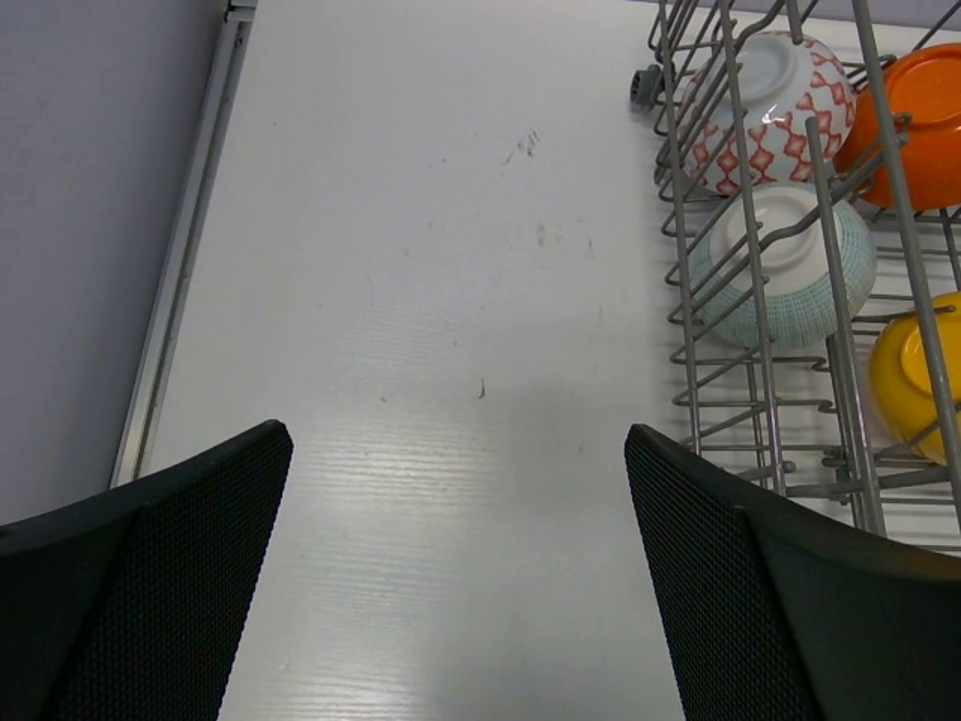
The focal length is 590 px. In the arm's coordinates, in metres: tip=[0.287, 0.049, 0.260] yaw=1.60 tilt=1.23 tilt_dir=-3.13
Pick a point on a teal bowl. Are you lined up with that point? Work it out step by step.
Teal bowl: pixel (802, 319)
Going straight down, the gripper lands at: (448, 521)
Offset right in the picture ≈ 0.205 m
Offset up in the picture ≈ 0.110 m
Picture right, in the arm's axes = (cos(yaw), sin(yaw)) = (cos(1.60), sin(1.60)) = (-0.029, 1.000)
Picture up, in the arm's axes = (-sin(yaw), cos(yaw)) = (-1.000, -0.029)
Move = offset right * picture right + offset up * picture up = 0.205 * (-0.029, 1.000) + 0.110 * (-1.000, -0.029) = (-0.116, 0.202) m
Goal = tip + move = (0.287, 0.049) + (-0.116, 0.202) = (0.171, 0.251) m
Length of the move = sqrt((-0.116)^2 + 0.202^2) = 0.233 m
Lined up (within 0.02 m)? 0.233 >= 0.02, so no
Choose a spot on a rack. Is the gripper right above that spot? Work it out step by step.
Rack: pixel (813, 394)
Going straight down, the gripper lands at: (448, 521)
Offset right in the picture ≈ 0.256 m
Offset up in the picture ≈ 0.089 m
Picture right, in the arm's axes = (cos(yaw), sin(yaw)) = (cos(1.60), sin(1.60)) = (-0.029, 1.000)
Picture up, in the arm's axes = (-sin(yaw), cos(yaw)) = (-1.000, -0.029)
Move = offset right * picture right + offset up * picture up = 0.256 * (-0.029, 1.000) + 0.089 * (-1.000, -0.029) = (-0.096, 0.253) m
Goal = tip + move = (0.287, 0.049) + (-0.096, 0.253) = (0.191, 0.302) m
Length of the move = sqrt((-0.096)^2 + 0.253^2) = 0.271 m
Lined up (within 0.02 m)? 0.271 >= 0.02, so no
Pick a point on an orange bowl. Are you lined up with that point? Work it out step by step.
Orange bowl: pixel (922, 81)
Going straight down, the gripper lands at: (448, 521)
Offset right in the picture ≈ 0.297 m
Offset up in the picture ≈ 0.268 m
Picture right, in the arm's axes = (cos(yaw), sin(yaw)) = (cos(1.60), sin(1.60)) = (-0.029, 1.000)
Picture up, in the arm's axes = (-sin(yaw), cos(yaw)) = (-1.000, -0.029)
Move = offset right * picture right + offset up * picture up = 0.297 * (-0.029, 1.000) + 0.268 * (-1.000, -0.029) = (-0.277, 0.289) m
Goal = tip + move = (0.287, 0.049) + (-0.277, 0.289) = (0.010, 0.338) m
Length of the move = sqrt((-0.277)^2 + 0.289^2) = 0.400 m
Lined up (within 0.02 m)? 0.400 >= 0.02, so no
